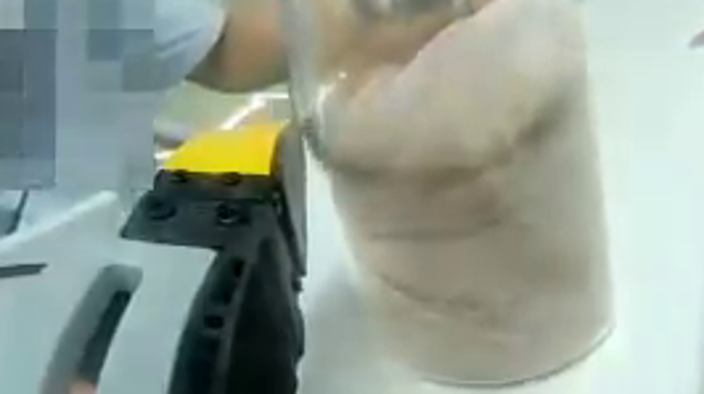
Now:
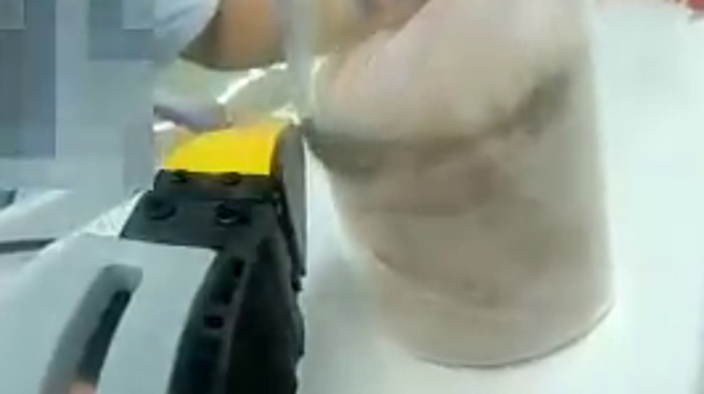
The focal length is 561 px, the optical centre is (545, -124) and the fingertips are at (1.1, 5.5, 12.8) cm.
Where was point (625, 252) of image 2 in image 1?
[625, 270]
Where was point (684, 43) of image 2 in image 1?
[683, 68]
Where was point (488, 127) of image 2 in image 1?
[491, 157]
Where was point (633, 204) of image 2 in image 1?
[637, 227]
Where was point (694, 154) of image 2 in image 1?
[695, 176]
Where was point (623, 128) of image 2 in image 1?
[623, 150]
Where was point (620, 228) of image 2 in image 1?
[620, 248]
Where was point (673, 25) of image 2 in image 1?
[673, 51]
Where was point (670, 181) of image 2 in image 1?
[673, 202]
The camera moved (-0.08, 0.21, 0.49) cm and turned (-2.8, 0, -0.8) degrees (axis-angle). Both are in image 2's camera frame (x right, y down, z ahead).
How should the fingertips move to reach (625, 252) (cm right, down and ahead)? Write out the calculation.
Same point in image 1: (625, 270)
Lens distortion: too large to triangulate
Depth ≈ 14.4 cm
Right of the camera ≈ 2.5 cm
Down from the camera ≈ 11.7 cm
Offset = (right, down, depth) - fingertips = (2.5, 11.7, 14.4) - (1.1, 5.5, 12.8) = (1.4, 6.2, 1.6) cm
Would closing now pinch that exact spot? no
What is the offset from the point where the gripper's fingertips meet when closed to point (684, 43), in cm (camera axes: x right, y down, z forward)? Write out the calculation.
Same point in image 1: (683, 68)
Lens distortion: too large to triangulate
Depth ≈ 32.5 cm
Right of the camera ≈ 8.5 cm
Down from the camera ≈ 10.2 cm
Offset = (right, down, depth) - fingertips = (8.5, 10.2, 32.5) - (1.1, 5.5, 12.8) = (7.4, 4.7, 19.7) cm
Would closing now pinch that exact spot? no
